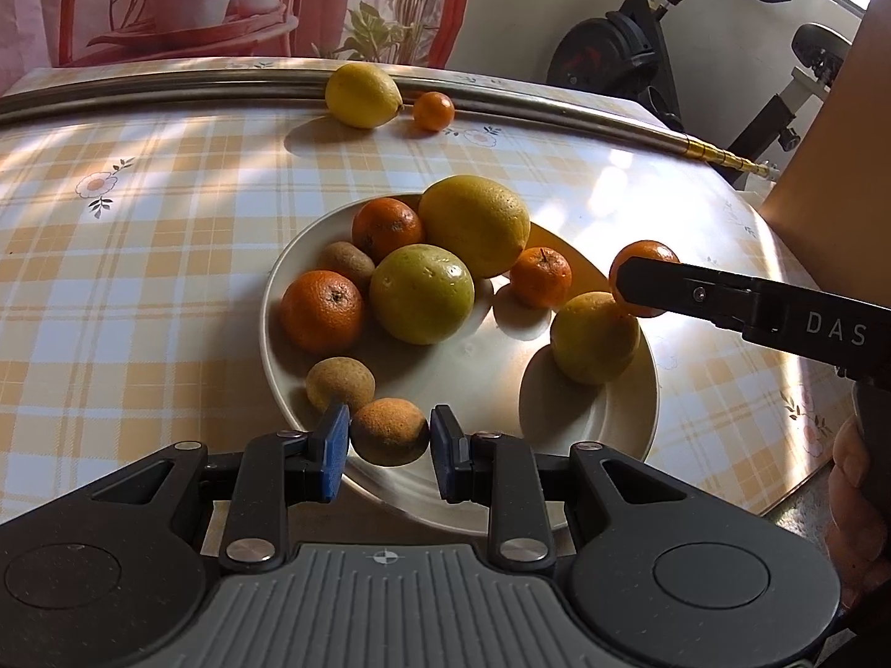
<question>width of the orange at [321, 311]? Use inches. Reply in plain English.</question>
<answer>The orange at [321, 311]: about 1.4 inches.</answer>
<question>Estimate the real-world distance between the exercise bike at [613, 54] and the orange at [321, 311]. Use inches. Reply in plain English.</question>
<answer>roughly 53.3 inches</answer>
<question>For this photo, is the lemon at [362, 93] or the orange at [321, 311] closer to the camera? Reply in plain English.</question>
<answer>The orange is the nearer one.</answer>
